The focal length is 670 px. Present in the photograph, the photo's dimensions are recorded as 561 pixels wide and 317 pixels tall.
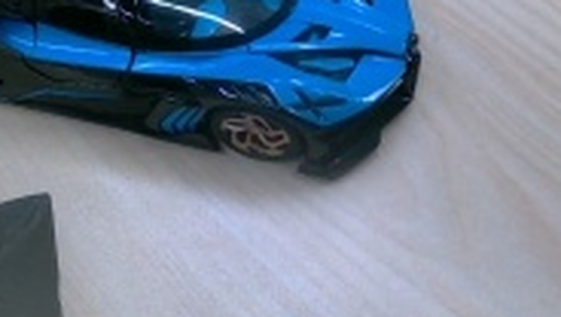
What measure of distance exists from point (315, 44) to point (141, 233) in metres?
0.059

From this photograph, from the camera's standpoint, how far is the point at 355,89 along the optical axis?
0.485 feet

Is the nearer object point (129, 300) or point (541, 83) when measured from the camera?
point (129, 300)

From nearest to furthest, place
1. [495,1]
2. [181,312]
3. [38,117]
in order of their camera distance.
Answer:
[181,312]
[38,117]
[495,1]

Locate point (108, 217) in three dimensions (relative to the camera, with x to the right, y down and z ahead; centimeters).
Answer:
(-4.1, 1.4, 15.4)

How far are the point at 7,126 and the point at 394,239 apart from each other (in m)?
0.101

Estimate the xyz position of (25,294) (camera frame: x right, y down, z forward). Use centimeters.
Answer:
(-3.2, 1.7, 8.2)

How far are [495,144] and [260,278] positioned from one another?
2.64 inches

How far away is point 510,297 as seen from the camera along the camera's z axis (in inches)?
5.67

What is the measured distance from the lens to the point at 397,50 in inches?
6.11

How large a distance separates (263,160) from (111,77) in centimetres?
4.0

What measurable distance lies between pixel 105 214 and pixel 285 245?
0.043 meters

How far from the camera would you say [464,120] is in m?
0.169

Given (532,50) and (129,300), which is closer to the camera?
(129,300)

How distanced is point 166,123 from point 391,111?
0.174ft

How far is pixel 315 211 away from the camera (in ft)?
0.508

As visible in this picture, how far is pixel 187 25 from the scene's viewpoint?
148mm

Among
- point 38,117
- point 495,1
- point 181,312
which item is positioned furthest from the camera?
point 495,1

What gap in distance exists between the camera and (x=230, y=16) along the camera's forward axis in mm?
151

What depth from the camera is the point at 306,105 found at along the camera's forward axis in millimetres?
142

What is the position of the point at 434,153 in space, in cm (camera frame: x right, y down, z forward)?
(3.7, -0.1, 16.3)

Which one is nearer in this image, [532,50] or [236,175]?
[236,175]

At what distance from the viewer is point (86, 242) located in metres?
0.151
